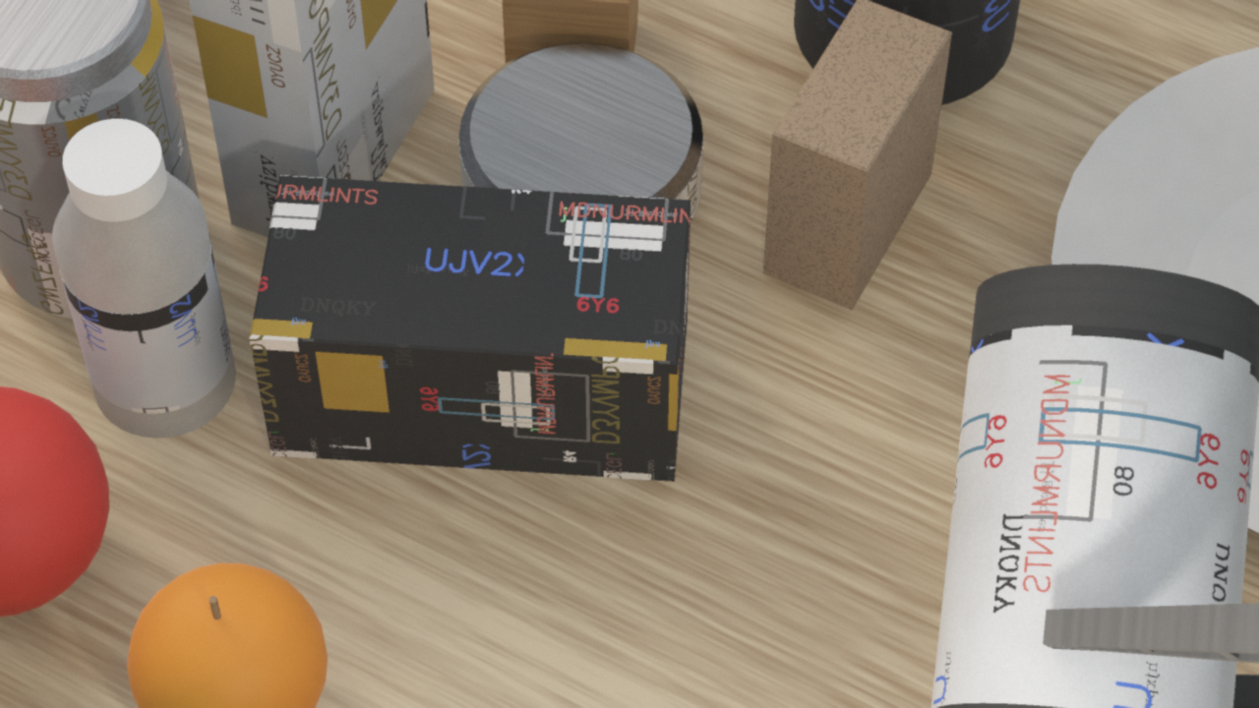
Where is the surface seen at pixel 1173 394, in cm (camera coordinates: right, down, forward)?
(12.4, 0.9, 64.5)

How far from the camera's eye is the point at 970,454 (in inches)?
26.19

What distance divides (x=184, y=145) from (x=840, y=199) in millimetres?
220

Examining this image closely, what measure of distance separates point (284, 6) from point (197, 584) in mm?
182

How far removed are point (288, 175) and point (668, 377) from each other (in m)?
0.16

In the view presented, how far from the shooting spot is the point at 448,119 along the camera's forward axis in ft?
3.36

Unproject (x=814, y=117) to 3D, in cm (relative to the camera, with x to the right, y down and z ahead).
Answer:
(6.1, -7.7, 92.5)

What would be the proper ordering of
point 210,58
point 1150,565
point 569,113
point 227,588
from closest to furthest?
point 1150,565 → point 227,588 → point 210,58 → point 569,113

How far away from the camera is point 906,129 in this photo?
3.087 ft

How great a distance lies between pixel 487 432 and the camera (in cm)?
91.9

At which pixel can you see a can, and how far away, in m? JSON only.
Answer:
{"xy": [583, 126], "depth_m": 0.978}

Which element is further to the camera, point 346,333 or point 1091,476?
point 346,333

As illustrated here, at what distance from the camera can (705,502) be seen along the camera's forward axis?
93.1 centimetres

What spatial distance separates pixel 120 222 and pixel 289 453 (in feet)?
0.37

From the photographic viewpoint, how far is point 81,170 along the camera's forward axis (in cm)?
85.8

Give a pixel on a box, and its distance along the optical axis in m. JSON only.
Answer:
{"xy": [854, 152], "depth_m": 0.916}

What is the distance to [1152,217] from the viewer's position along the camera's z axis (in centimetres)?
98.7

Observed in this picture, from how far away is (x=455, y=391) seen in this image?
90.1cm

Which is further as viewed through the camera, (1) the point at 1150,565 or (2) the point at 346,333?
(2) the point at 346,333
